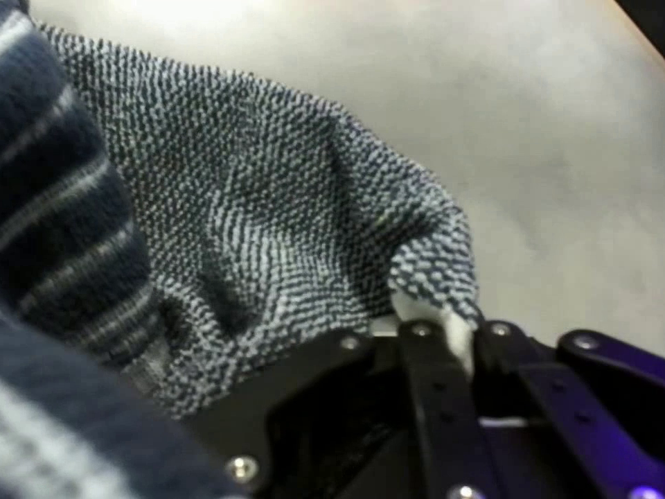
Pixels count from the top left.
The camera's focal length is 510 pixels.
From this vantage point, how far off is the surface at <547, 317>, in inches?
=> Somewhere near 9.4 inches.
What is the distance between the surface at <547, 317> and the surface at <429, 326>, measured point to point, in inches?
=> I'd say 5.3 inches.
Camera-to-surface at <627, 478> range, in inches?
=> 2.8 inches.
